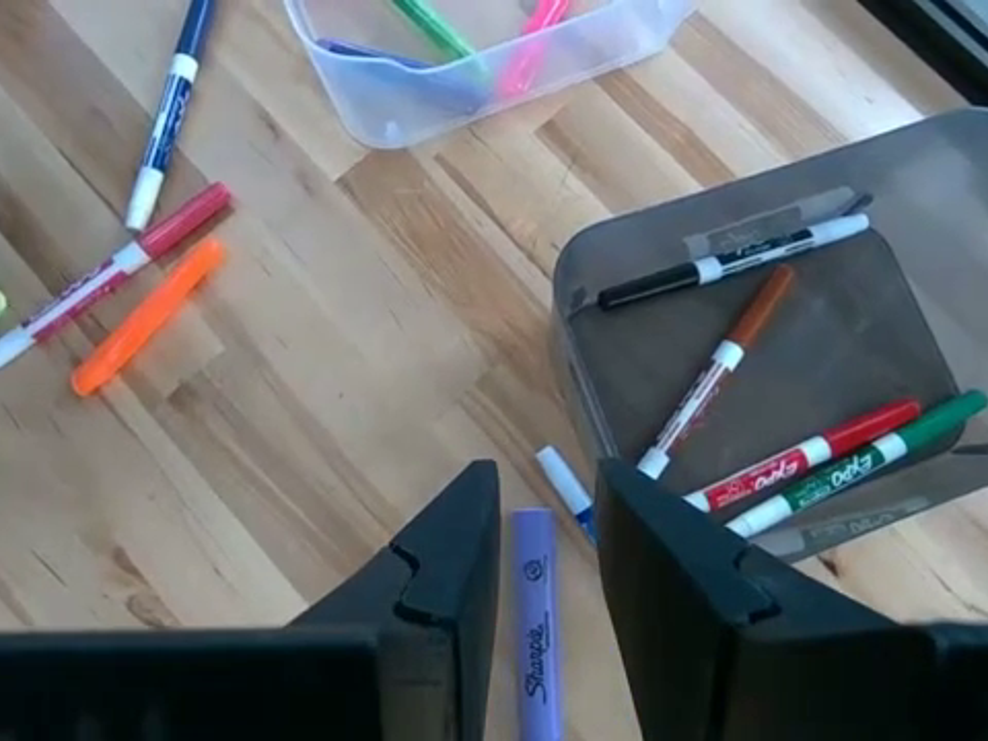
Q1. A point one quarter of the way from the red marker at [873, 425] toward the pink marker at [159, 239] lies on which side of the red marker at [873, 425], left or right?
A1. left

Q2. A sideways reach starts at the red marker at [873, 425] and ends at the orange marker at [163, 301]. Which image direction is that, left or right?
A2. left

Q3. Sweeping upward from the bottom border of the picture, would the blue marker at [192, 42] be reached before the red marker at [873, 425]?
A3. no

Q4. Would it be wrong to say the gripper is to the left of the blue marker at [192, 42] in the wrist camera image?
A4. yes

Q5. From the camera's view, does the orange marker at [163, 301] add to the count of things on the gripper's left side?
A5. yes

